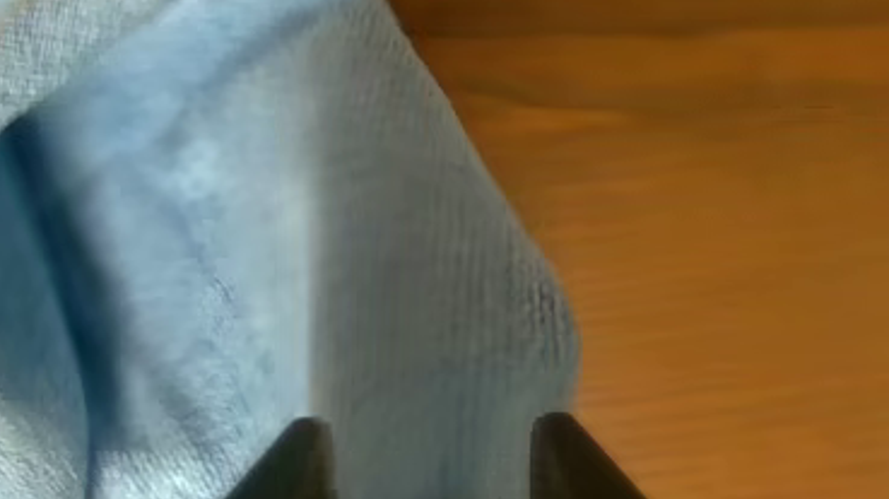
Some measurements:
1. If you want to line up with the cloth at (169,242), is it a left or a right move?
left
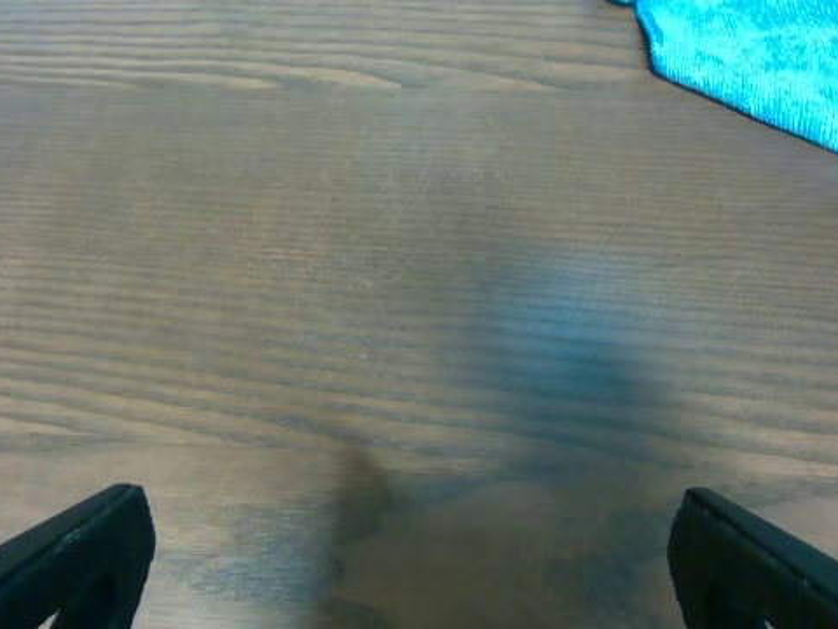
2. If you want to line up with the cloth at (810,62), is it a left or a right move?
right
